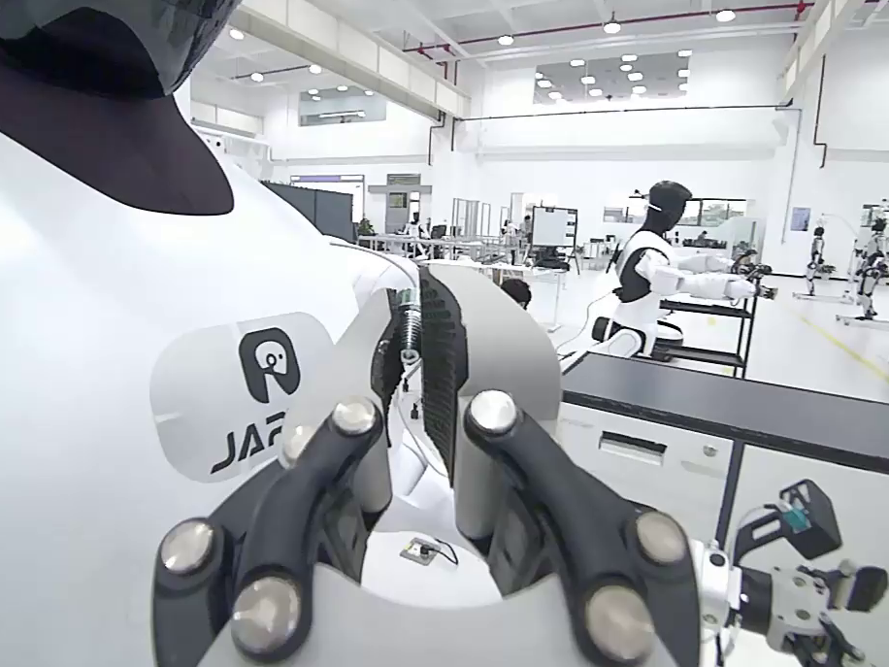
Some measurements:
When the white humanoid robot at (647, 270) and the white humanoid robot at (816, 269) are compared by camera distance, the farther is the white humanoid robot at (816, 269).
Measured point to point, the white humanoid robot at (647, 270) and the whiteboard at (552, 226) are 186.6 inches apart.
